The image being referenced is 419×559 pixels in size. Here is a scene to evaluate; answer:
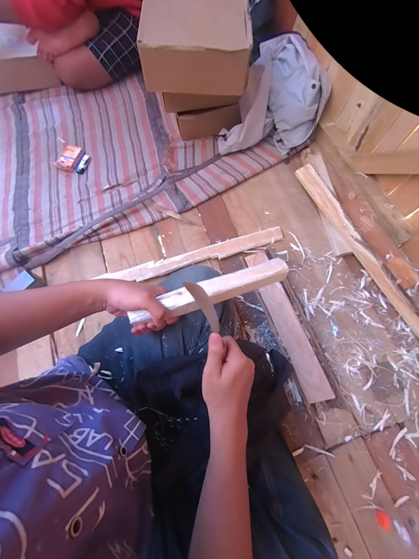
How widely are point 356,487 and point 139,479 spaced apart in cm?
49.7

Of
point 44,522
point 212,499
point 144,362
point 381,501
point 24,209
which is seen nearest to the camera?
point 44,522

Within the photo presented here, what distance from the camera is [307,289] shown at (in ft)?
2.063

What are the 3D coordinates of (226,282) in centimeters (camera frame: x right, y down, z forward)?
(2.6, 0.5, 33.9)

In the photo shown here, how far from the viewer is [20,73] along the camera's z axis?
840mm

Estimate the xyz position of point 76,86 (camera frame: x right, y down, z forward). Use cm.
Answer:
(-53.9, -78.5, 89.7)

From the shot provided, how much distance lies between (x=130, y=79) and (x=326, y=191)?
91.6 centimetres

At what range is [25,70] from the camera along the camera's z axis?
0.839m

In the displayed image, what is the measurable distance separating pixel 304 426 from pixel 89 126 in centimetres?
120.0

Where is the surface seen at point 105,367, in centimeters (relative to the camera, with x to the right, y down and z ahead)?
(-18.9, 15.9, 40.2)

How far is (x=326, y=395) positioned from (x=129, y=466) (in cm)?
41.6

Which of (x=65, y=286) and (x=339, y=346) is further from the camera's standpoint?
(x=339, y=346)

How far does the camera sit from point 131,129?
32.96 inches

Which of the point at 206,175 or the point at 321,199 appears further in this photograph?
the point at 206,175

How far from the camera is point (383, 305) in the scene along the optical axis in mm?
599

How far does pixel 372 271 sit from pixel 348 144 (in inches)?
17.95

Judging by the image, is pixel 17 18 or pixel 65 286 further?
pixel 17 18

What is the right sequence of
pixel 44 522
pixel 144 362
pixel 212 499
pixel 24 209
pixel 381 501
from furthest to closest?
pixel 24 209 > pixel 381 501 > pixel 144 362 > pixel 212 499 > pixel 44 522

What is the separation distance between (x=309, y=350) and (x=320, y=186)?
468 millimetres

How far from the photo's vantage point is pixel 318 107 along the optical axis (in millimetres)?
712

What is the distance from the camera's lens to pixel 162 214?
704 mm

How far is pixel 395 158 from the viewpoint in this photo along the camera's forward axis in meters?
0.603

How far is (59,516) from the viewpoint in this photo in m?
0.175
